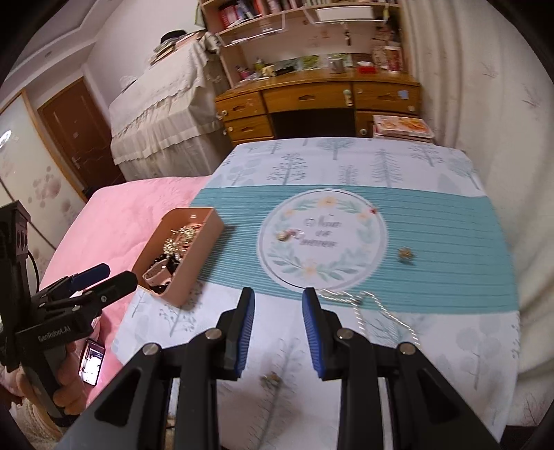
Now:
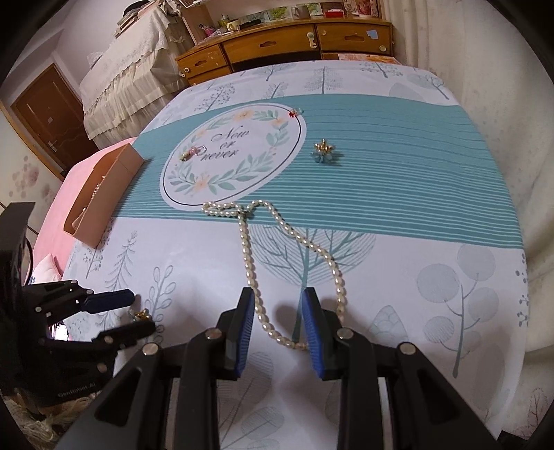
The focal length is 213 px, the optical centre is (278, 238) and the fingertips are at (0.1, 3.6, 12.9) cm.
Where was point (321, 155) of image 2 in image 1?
[404, 258]
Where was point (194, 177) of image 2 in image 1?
[300, 261]
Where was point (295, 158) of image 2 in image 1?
[384, 257]
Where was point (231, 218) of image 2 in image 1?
[346, 304]
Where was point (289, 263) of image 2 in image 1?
[390, 335]
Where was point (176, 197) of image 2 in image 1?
[287, 278]
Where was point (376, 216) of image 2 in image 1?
[439, 302]
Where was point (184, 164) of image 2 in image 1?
[282, 244]
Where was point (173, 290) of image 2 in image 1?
[302, 357]
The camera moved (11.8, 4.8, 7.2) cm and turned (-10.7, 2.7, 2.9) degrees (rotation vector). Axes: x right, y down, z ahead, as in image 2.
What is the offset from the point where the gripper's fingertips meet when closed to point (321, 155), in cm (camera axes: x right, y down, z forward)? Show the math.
Same point in image 1: (404, 258)
Lens distortion: too large to triangulate
Depth ≈ 18.6 cm
Right of the camera ≈ 4.1 cm
Down from the camera ≈ -7.8 cm
From the fingertips = (right, down, depth) − fingertips = (4.1, -7.8, 18.6) − (0.1, 3.6, 12.9) = (4.0, -11.4, 5.7) cm
Would the fingertips close on that exact spot? no
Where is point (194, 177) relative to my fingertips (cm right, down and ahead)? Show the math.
Same point in image 1: (300, 261)
Lens distortion: too large to triangulate
Depth ≈ 23.3 cm
Right of the camera ≈ -10.0 cm
Down from the camera ≈ -7.3 cm
From the fingertips = (right, down, depth) − fingertips = (-10.0, -7.3, 23.3) − (0.1, 3.6, 12.9) = (-10.1, -10.9, 10.4) cm
Would the fingertips close on that exact spot? no
